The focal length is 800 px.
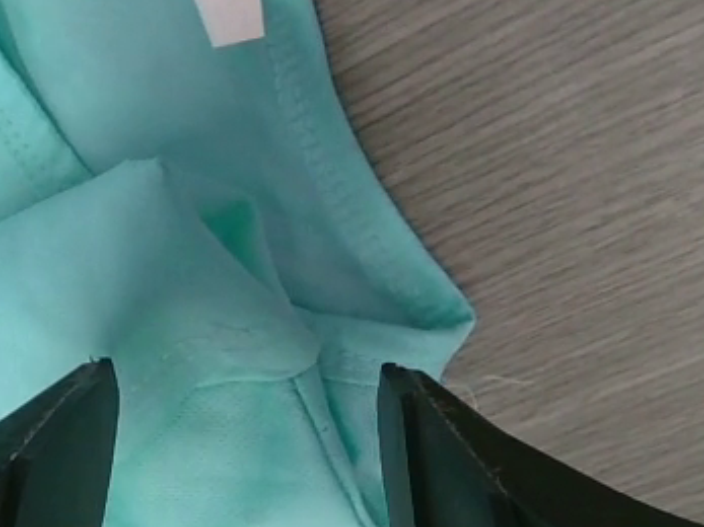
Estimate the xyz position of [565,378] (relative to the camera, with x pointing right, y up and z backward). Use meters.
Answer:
(0.051, -0.028, -0.198)

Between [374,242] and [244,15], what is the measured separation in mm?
59

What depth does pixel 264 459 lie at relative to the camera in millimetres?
183

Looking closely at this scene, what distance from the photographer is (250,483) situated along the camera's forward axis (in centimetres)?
18.5

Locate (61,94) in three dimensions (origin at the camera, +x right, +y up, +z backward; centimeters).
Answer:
(-7.0, 4.1, -18.8)

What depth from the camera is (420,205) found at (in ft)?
0.622

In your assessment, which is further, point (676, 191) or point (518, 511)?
point (676, 191)

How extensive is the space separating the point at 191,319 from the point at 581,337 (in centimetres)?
9.3

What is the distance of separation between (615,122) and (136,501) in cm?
14.1

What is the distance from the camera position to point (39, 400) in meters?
0.118

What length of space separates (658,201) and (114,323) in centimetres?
12.3

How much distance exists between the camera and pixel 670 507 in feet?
0.672

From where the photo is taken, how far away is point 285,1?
0.177m

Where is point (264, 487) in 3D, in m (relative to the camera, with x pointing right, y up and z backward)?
(-0.021, -0.053, -0.185)

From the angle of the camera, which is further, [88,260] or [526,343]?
[526,343]

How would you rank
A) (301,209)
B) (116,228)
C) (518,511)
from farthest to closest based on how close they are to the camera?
(301,209), (116,228), (518,511)

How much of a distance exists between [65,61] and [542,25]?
0.109m

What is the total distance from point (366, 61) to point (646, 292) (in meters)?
0.083

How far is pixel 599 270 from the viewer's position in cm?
19.0

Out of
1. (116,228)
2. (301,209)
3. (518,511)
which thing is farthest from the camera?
(301,209)

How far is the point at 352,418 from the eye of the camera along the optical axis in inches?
7.55

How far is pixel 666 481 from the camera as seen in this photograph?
0.203 m
